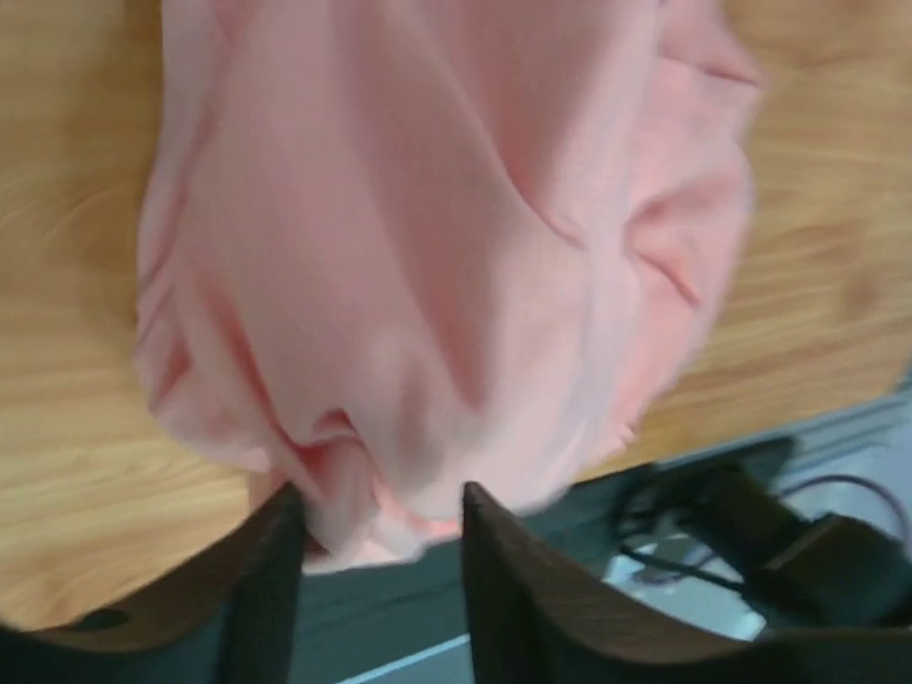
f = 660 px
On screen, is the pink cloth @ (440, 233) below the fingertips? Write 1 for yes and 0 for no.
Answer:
0
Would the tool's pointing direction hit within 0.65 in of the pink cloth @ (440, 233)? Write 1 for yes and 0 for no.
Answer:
0
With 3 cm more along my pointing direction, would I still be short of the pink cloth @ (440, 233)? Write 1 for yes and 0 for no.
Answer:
1
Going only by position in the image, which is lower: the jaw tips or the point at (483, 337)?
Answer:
the jaw tips
